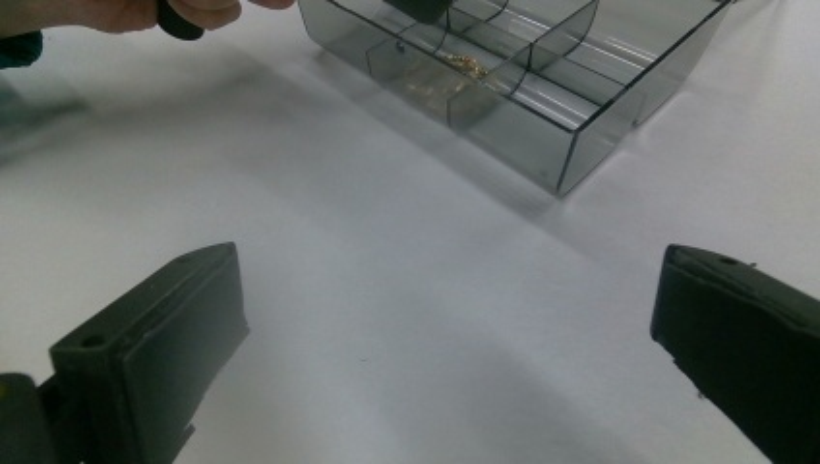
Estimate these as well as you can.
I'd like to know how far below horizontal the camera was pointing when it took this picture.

56°

